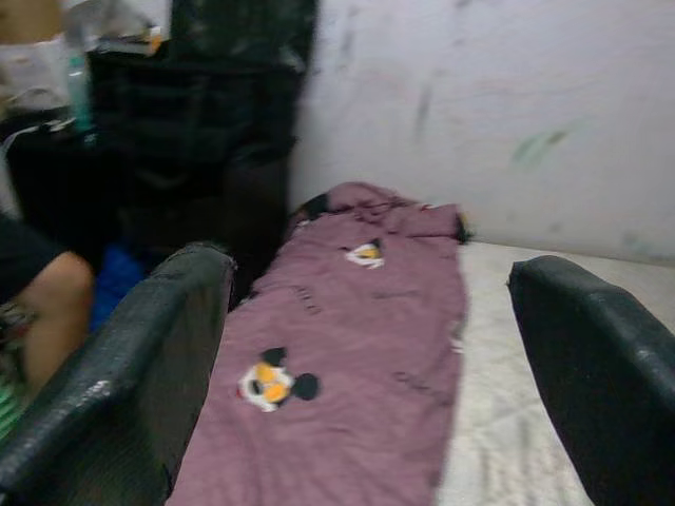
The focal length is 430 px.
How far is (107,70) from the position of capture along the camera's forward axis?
0.932 metres

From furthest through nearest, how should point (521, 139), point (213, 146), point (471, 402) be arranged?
1. point (521, 139)
2. point (213, 146)
3. point (471, 402)

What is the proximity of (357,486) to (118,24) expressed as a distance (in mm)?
1345

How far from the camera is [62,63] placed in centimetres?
116.4

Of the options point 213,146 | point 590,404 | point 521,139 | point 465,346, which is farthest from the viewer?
point 521,139

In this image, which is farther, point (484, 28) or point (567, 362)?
point (484, 28)

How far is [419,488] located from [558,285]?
48.7 cm

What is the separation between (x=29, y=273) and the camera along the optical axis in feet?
2.803

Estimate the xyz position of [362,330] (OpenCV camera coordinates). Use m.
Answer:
(0.042, 0.148, 0.777)

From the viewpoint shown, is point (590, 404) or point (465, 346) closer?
point (590, 404)

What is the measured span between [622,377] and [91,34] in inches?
56.47

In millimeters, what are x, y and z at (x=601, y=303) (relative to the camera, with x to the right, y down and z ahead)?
(44, 9, 72)

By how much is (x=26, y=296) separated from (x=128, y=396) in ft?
3.323

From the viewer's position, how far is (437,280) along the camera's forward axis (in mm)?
938

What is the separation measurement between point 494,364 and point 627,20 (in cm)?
85.2

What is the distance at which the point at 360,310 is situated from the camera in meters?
0.834

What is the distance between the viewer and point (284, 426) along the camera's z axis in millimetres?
575

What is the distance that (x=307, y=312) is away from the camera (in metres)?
0.830

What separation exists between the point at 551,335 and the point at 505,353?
2.461 ft

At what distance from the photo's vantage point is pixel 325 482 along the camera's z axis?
494 mm

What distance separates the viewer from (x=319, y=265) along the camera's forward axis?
3.209 feet

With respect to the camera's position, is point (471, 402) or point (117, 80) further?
point (117, 80)

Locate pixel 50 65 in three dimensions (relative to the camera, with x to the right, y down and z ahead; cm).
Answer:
(-79.1, -50.0, 117.5)
